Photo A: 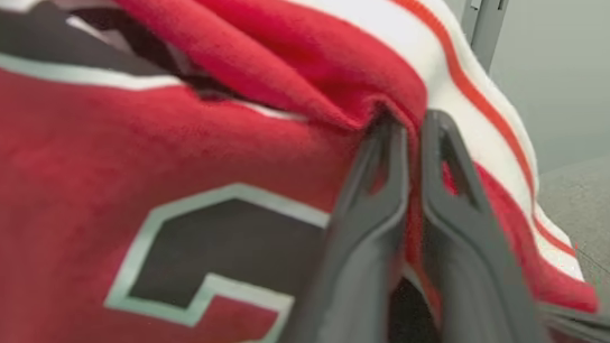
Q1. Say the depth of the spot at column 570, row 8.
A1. 783 millimeters.

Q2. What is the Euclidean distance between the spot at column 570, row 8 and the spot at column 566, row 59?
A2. 89 millimeters.

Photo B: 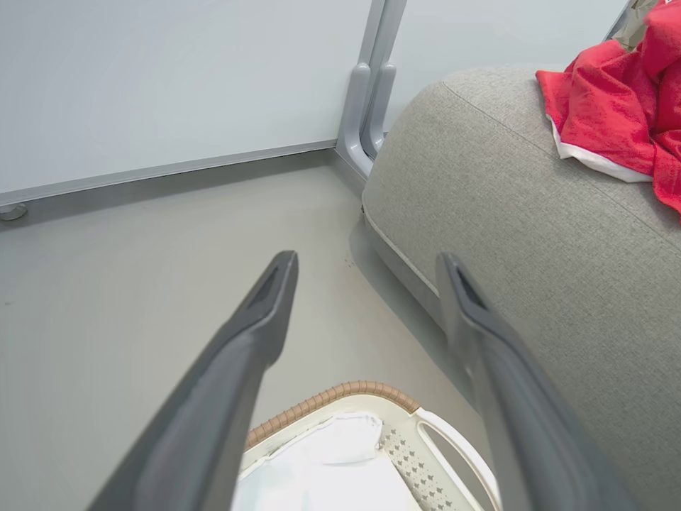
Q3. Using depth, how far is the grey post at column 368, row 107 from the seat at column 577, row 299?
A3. 553 millimeters.

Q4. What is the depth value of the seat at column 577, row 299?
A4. 328 millimeters.

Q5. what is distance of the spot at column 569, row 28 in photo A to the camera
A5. 802 millimeters.

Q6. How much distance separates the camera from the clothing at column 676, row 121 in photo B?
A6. 296 millimeters.

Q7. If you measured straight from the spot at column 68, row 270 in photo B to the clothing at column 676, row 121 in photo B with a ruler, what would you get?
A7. 683 millimeters.

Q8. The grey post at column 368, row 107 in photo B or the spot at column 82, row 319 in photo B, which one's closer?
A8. The spot at column 82, row 319 in photo B.

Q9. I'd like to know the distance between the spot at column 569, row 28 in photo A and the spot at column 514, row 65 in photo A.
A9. 114 millimeters.

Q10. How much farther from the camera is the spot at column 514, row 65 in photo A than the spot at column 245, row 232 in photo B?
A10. 226 millimeters.

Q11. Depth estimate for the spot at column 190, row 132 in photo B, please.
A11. 590 millimeters.

